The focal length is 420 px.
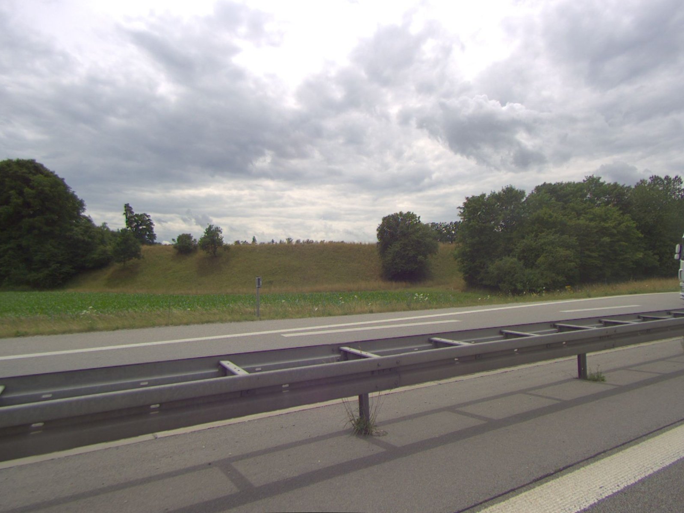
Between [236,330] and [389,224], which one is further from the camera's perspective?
[389,224]

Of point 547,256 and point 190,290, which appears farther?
point 190,290

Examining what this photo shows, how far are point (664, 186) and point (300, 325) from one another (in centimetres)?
7909

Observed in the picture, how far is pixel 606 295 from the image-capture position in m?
23.0

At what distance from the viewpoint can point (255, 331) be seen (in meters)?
9.97

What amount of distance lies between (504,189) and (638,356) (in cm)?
6400

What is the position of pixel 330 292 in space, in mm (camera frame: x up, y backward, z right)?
(-4783, -58505, -1663)

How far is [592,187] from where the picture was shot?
6968 centimetres

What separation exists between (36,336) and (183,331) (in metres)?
3.10

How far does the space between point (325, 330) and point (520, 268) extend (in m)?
52.5

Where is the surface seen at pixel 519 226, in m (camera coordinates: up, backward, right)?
(4.73, -71.55, 29.26)

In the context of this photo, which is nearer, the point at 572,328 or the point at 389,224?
the point at 572,328

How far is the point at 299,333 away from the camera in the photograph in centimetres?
993

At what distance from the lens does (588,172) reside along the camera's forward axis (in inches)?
2853

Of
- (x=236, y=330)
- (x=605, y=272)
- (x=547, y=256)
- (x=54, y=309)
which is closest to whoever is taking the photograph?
(x=236, y=330)

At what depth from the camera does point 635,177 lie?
2658 inches

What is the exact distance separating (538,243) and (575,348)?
57277mm

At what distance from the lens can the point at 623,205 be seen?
224ft

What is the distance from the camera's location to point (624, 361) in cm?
735

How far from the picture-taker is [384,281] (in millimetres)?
72569

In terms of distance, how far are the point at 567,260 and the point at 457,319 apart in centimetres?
4712

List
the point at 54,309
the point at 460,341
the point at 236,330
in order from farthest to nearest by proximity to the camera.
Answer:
the point at 54,309, the point at 236,330, the point at 460,341

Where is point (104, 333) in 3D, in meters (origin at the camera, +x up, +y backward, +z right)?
(-1.71, -9.40, -5.48)
